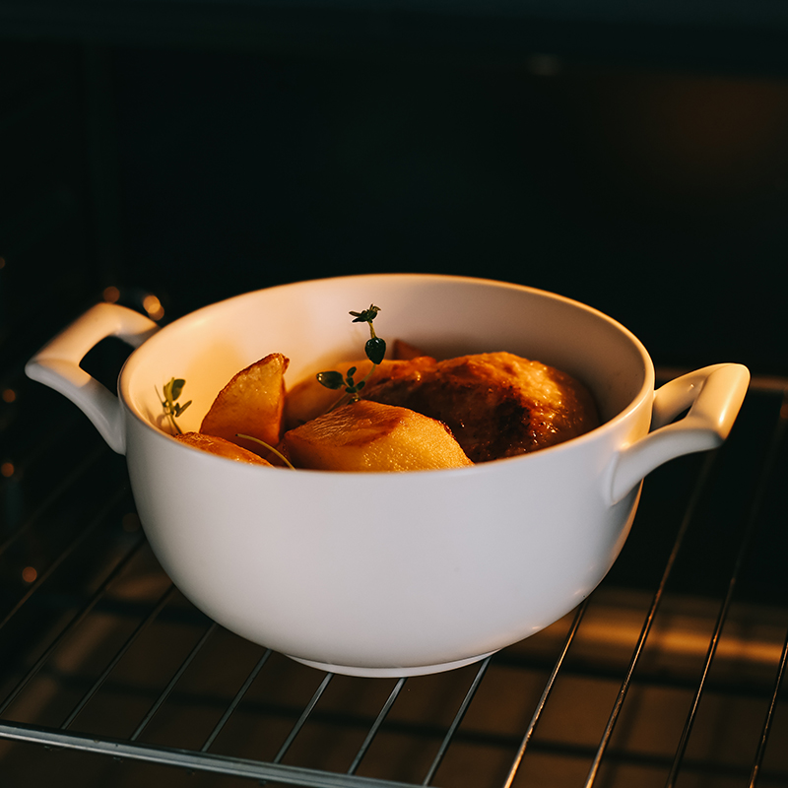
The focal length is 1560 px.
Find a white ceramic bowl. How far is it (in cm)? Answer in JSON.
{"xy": [386, 525], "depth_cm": 42.5}
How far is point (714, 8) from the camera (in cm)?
45.9
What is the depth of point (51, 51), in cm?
60.8
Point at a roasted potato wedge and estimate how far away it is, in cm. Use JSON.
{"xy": [372, 441], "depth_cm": 45.2}
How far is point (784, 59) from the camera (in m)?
0.458
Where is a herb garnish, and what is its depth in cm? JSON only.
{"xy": [371, 355], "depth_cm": 52.2}
